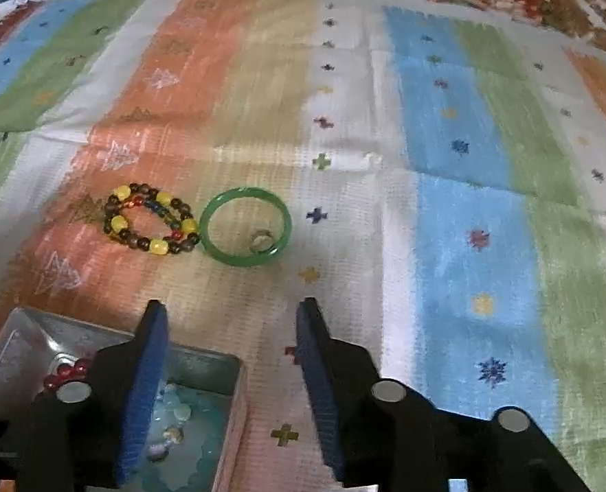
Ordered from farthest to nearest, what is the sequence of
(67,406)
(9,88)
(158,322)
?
(9,88), (158,322), (67,406)

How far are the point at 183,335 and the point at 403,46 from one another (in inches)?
18.27

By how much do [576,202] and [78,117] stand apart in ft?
1.768

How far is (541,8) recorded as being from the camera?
0.649 m

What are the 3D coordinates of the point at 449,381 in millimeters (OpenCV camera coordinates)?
(102, 93, 267)

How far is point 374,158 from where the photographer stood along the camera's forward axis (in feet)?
1.243

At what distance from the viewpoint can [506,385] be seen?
26.7cm

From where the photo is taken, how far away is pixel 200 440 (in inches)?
9.16

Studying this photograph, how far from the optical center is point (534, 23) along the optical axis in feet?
2.069

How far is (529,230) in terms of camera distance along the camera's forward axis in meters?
0.350

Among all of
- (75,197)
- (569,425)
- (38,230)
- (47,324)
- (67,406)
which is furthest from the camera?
(75,197)

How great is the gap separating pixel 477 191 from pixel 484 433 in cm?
33.2

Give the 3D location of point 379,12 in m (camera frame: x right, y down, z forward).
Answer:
(0.130, -0.357, 0.578)

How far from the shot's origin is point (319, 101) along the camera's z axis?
16.87 inches

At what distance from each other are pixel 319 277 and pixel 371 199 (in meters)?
0.088

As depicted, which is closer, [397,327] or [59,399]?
[59,399]

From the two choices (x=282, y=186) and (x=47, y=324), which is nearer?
(x=47, y=324)

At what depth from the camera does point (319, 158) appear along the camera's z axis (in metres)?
0.373

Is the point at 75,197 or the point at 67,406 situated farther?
the point at 75,197

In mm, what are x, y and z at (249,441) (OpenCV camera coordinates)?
(-29, 118, 234)

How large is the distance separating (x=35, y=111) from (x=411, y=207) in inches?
16.43

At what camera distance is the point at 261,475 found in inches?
8.68

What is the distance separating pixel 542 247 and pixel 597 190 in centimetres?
14.1
